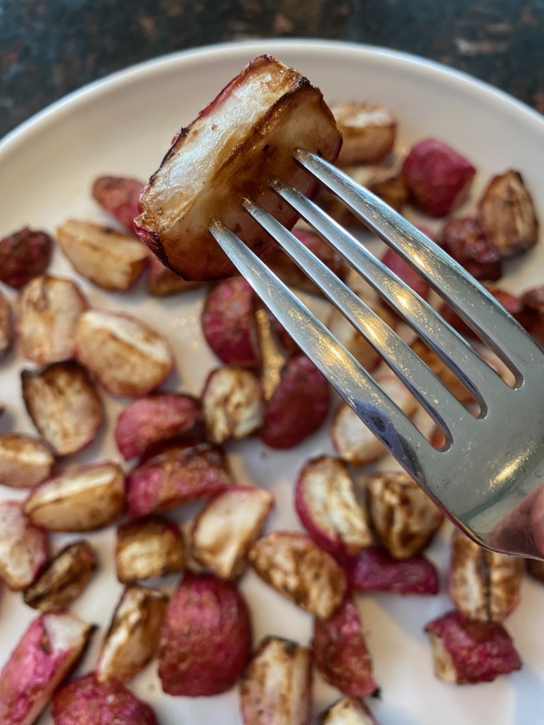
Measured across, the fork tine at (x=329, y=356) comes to 4 mm.
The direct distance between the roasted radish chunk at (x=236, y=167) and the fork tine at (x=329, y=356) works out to 28 mm.
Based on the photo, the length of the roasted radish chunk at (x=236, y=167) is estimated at 30 mm.
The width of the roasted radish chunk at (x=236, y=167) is 19 mm.
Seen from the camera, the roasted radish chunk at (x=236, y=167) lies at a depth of 95 mm.
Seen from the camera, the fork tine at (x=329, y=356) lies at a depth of 93 mm.
